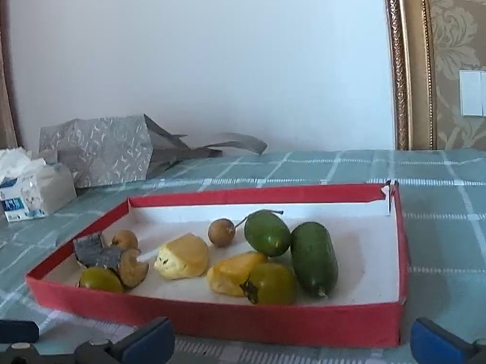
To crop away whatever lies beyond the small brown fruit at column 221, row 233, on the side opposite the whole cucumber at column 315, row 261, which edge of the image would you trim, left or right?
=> left
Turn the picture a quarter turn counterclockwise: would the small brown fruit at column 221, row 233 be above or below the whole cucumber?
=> below
